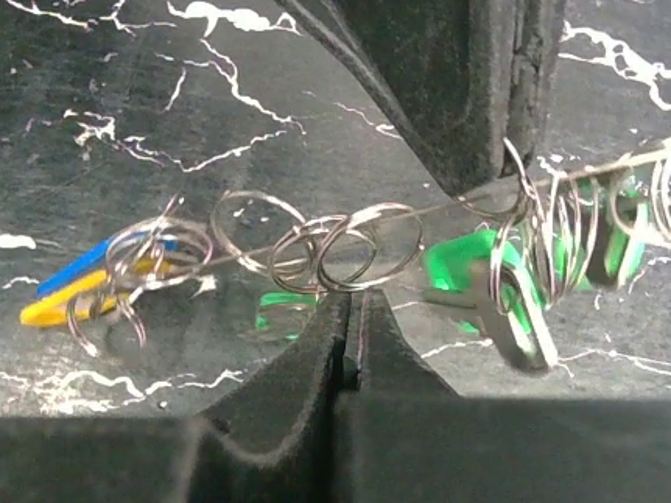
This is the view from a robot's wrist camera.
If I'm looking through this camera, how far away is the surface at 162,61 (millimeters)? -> Approximately 232 millimeters.
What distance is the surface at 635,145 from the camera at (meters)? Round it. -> 0.26 meters, roughly.
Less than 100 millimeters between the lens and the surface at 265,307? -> No
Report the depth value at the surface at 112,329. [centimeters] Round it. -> It's roughly 21 centimeters from the lens.
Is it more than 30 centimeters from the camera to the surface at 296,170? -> No
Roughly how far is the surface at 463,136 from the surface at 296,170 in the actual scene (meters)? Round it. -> Estimated: 0.13 meters.
